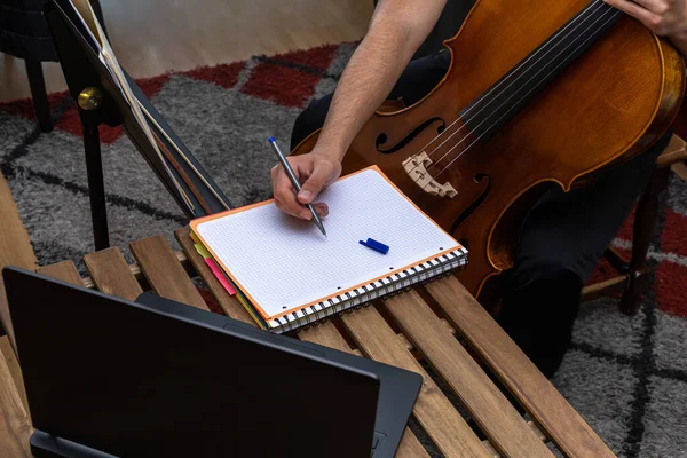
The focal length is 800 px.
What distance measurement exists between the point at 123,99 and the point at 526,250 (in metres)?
0.73

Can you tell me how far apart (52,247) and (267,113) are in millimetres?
798

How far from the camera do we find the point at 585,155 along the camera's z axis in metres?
1.29

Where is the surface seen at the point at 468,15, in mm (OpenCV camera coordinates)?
(228, -388, 1463)

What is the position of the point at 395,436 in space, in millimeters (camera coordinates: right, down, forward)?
(56, 224, 867)

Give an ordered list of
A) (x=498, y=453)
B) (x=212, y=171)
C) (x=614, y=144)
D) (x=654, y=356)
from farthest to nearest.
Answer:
1. (x=212, y=171)
2. (x=654, y=356)
3. (x=614, y=144)
4. (x=498, y=453)

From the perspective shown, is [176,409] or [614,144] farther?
[614,144]

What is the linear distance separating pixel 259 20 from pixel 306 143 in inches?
62.4

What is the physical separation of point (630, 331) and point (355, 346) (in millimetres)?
1045

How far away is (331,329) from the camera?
3.28 ft

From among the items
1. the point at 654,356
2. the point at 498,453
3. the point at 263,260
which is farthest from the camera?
the point at 654,356

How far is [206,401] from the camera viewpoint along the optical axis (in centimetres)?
69

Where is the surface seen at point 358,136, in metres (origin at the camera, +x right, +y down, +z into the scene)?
(0.03, -0.17, 1.51)

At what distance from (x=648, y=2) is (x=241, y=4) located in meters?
2.09

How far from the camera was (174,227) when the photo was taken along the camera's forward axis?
206 centimetres

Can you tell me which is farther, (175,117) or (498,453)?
(175,117)

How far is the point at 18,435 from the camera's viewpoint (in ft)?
2.81

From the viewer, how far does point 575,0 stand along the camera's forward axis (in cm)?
134

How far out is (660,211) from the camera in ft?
7.35

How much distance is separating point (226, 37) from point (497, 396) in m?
2.17

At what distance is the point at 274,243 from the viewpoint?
1.08 metres

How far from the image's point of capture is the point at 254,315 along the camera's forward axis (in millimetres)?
996

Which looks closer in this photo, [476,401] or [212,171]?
[476,401]
